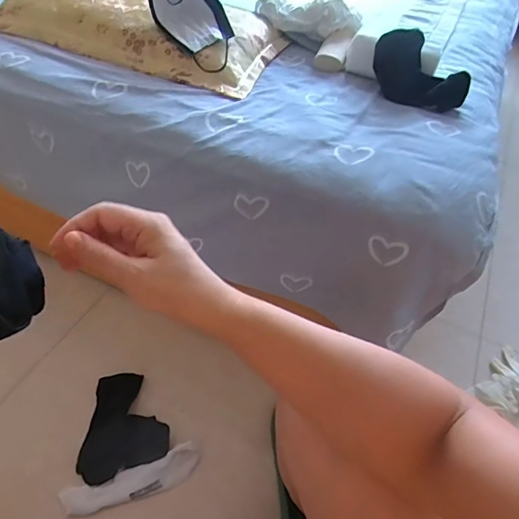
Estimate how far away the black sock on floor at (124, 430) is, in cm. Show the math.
Endpoints: (104, 377), (104, 483)
True span ≈ 18.8 cm
Span in pixels = 483 − 377 = 106 px
Focal length ≈ 430 px
Depth = focal length × true span ÷ span in pixels = 430 × 18.8 ÷ 106 = 76.3 cm
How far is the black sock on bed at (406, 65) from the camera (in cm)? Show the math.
Endpoints: (374, 73), (469, 73)
True span ≈ 14.4 cm
Span in pixels = 469 − 374 = 95 px
Depth = focal length × true span ÷ span in pixels = 430 × 14.4 ÷ 95 = 65.2 cm
